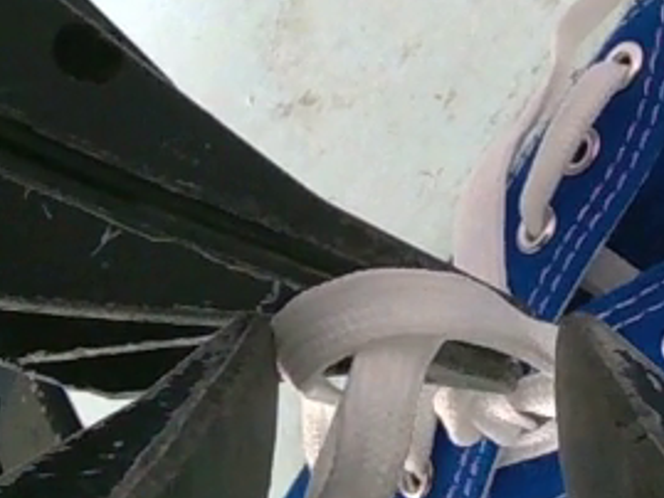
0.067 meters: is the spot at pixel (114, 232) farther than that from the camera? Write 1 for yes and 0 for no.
1
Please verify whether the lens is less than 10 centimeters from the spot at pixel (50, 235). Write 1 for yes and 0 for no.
0
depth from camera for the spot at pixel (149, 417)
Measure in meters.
0.107 meters.
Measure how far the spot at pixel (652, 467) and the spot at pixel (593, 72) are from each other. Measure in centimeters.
Estimated: 11.3 centimeters.
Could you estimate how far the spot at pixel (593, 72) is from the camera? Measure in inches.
Somewhere near 7.4 inches.
